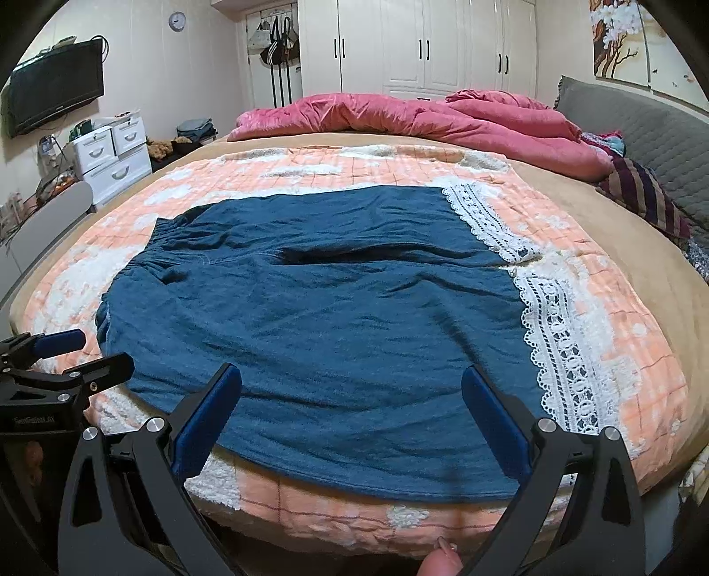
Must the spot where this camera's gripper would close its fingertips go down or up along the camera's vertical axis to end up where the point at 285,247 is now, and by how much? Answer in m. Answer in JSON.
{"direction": "up", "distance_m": 0.080}

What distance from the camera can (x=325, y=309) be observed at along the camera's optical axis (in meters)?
0.22

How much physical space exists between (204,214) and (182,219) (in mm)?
44

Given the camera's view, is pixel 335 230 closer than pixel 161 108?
Yes

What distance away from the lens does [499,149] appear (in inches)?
28.62

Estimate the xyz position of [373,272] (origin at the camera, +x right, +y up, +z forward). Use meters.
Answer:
(0.019, 0.017, 0.249)

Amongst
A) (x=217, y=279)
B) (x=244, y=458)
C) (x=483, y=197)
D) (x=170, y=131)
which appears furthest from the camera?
(x=170, y=131)

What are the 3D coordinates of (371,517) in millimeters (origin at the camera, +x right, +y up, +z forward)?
(11, -132, 117)

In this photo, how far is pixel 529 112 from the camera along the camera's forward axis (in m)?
0.74

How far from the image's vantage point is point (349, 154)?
0.60 meters

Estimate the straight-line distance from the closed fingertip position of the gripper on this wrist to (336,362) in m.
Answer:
0.05

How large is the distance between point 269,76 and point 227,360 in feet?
11.98

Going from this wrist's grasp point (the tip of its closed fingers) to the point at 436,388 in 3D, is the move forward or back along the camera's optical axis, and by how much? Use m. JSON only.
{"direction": "forward", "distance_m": 0.026}

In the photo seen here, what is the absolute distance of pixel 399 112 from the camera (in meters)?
0.85

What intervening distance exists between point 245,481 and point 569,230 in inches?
20.35

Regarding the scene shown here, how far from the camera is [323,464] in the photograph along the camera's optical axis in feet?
0.43

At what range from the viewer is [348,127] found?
37.76 inches

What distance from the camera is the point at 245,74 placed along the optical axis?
7.911 ft

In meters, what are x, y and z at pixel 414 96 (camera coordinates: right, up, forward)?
(0.594, 1.867, 2.074)

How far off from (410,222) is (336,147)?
1.493 feet

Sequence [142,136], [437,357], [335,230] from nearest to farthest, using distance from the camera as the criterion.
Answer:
[437,357]
[335,230]
[142,136]

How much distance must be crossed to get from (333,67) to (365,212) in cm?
260.2

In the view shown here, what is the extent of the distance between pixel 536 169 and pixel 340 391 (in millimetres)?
878

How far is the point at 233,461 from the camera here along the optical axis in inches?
5.42

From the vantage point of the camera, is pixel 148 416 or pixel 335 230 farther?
pixel 335 230

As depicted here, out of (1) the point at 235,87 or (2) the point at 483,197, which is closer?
(2) the point at 483,197

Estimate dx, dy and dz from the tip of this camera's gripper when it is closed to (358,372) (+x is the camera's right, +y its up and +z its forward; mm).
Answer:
(3, -14, 35)
